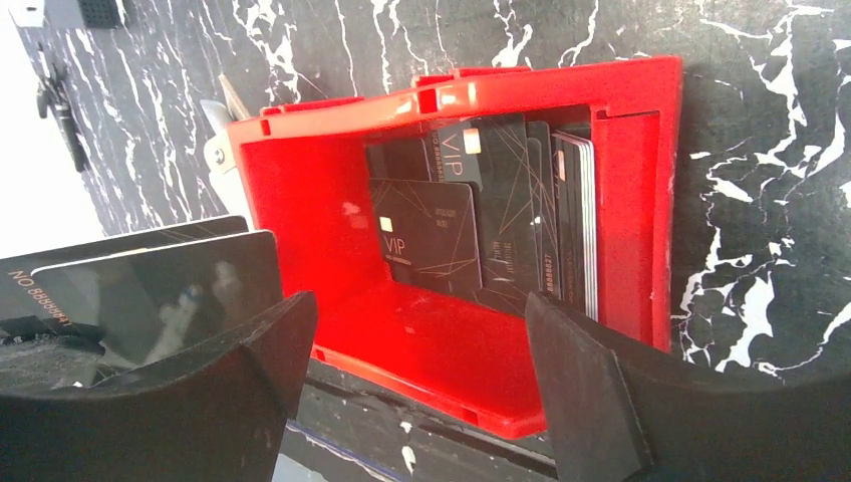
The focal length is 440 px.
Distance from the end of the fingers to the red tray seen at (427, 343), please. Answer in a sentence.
The gap between the jaw tips and the red tray seen at (427, 343) is about 0.061 meters.
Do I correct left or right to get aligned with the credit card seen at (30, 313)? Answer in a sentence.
With the gripper as reference, the credit card seen at (30, 313) sits to the left.
